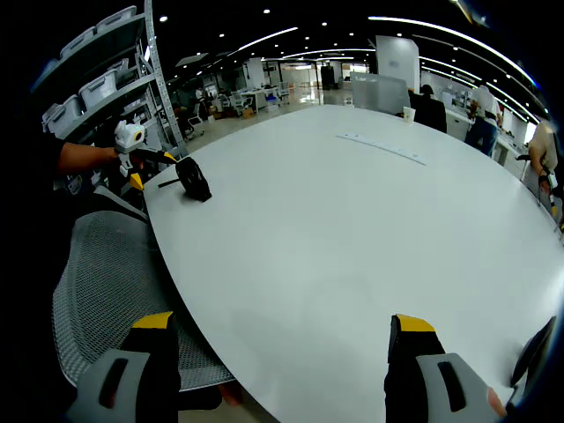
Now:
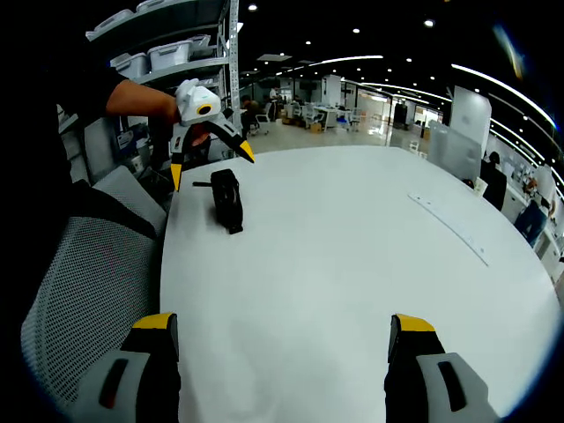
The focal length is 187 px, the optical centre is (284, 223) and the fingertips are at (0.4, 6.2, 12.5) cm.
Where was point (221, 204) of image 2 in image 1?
[190, 182]
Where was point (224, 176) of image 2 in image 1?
[186, 162]
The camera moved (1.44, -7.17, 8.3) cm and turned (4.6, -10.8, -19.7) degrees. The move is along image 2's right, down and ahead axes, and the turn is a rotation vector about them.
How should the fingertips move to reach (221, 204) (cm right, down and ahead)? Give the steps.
Match in image 1: (190, 182)
Lens distortion: too large to triangulate
Depth by eye ~ 31.6 cm
Right of the camera ~ -11.0 cm
Down from the camera ~ -3.5 cm
Offset = (right, down, depth) - fingertips = (-11.0, -3.5, 31.6) - (0.4, 6.2, 12.5) = (-11.4, -9.7, 19.1) cm
Would closing now pinch that exact spot? no
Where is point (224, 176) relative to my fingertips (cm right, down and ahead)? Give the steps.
Match in image 1: (186, 162)
Lens distortion: too large to triangulate
Depth by eye ~ 31.8 cm
Right of the camera ~ -10.8 cm
Down from the camera ~ -8.5 cm
Offset = (right, down, depth) - fingertips = (-10.8, -8.5, 31.8) - (0.4, 6.2, 12.5) = (-11.2, -14.7, 19.3) cm
Would closing now pinch that exact spot? no
